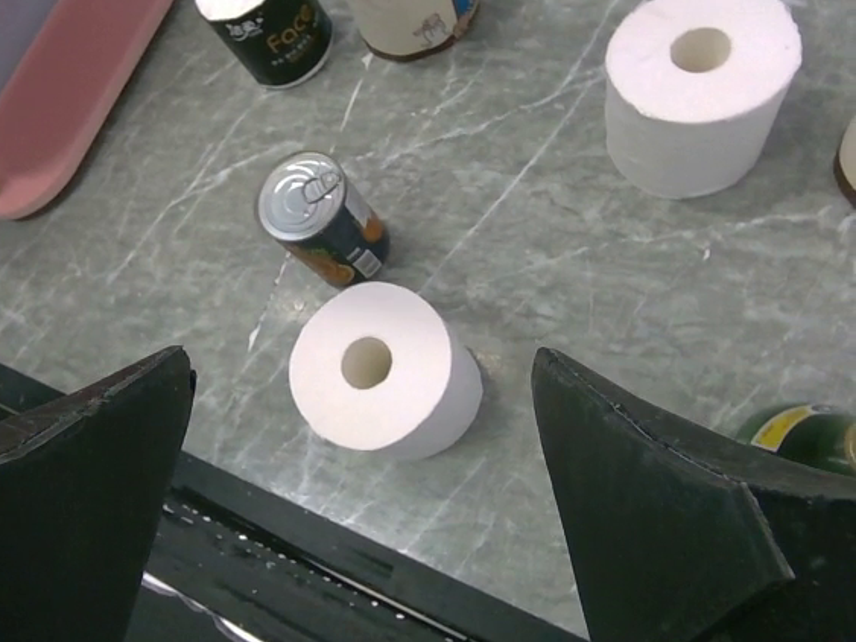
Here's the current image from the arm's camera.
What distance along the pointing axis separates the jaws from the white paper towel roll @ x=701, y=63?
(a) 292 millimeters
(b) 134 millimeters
a

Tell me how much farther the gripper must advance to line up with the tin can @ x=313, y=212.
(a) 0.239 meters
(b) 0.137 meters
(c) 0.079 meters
a

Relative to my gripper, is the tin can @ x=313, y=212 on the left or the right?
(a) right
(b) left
b

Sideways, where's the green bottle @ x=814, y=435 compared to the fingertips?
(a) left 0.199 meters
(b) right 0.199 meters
b

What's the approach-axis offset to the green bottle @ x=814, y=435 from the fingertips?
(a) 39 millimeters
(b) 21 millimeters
a

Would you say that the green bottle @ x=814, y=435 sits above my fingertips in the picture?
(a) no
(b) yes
a

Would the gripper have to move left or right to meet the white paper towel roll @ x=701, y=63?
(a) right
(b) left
a

